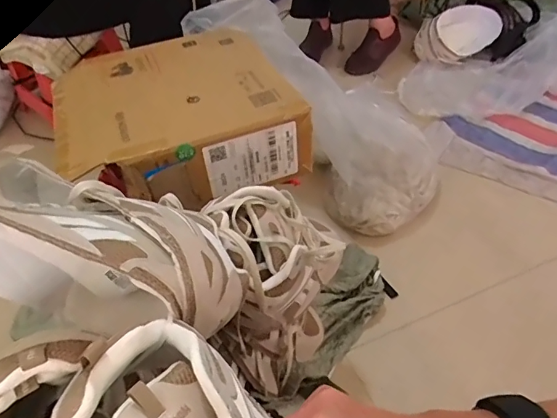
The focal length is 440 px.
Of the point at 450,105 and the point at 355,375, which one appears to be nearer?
the point at 355,375

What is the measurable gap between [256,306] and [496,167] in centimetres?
91.4

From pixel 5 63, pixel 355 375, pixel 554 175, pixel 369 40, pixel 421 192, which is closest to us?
pixel 355 375

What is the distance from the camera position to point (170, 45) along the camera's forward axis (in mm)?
889

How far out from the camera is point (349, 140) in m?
0.90

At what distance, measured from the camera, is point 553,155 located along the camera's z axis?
114.7 centimetres

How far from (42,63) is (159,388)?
44.68 inches

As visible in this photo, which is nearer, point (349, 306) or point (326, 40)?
point (349, 306)

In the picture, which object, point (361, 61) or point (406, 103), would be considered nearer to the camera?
point (406, 103)

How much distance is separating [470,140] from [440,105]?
16.9cm

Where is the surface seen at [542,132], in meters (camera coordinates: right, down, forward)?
(0.727, -0.211, 1.208)

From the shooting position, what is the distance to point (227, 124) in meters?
0.67

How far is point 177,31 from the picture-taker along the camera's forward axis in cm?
108.9

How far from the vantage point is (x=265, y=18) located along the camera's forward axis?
2.895 feet

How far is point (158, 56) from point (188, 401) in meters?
0.73

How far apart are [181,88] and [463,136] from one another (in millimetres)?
836

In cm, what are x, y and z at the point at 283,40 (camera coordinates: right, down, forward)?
(1.1, -34.2, 89.5)

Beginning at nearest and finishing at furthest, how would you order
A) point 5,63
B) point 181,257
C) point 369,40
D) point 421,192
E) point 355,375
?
point 181,257 → point 355,375 → point 421,192 → point 5,63 → point 369,40

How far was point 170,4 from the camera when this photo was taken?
1.06 meters

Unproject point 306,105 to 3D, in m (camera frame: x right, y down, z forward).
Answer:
(0.043, -0.158, 0.671)

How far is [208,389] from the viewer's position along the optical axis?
272 millimetres

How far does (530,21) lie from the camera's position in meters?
1.48

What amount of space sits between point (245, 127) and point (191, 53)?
0.913 ft
